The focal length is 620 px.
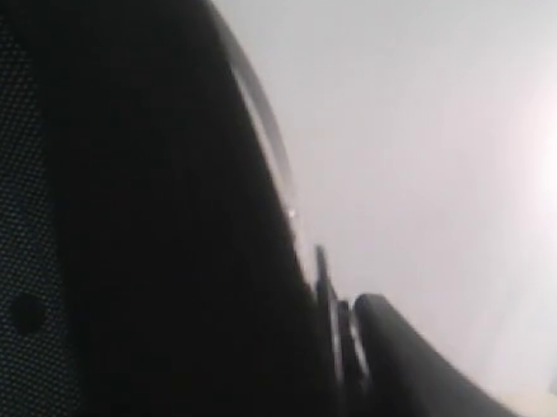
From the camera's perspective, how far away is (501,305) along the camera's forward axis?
135.0 cm

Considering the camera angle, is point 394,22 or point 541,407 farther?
point 541,407

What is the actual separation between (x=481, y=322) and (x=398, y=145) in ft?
1.84

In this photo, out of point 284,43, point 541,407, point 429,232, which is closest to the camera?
point 284,43

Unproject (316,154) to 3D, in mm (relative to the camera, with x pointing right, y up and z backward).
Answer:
(51, 74, -849)

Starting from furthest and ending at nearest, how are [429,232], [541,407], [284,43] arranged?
1. [541,407]
2. [429,232]
3. [284,43]

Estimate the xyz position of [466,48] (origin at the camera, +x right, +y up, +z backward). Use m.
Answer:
(0.284, 0.242, -0.944)

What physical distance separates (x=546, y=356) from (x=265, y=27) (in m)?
1.28

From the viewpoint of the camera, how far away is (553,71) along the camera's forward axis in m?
1.13

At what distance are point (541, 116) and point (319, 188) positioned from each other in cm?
52.8

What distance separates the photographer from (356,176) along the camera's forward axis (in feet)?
3.00

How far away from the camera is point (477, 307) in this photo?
1288 mm

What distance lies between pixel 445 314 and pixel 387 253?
0.27 metres

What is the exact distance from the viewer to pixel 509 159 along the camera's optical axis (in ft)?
3.76

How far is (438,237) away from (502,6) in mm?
392

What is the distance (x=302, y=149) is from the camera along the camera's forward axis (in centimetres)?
83.1

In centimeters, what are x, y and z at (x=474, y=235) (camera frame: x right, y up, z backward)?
(36.9, -5.1, -117.2)

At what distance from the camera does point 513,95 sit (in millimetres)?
1075

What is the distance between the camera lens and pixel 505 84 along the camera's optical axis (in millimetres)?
1048

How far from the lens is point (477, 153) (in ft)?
3.53

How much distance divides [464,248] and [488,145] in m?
0.20

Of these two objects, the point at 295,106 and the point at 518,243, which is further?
the point at 518,243

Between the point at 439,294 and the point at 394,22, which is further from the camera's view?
the point at 439,294
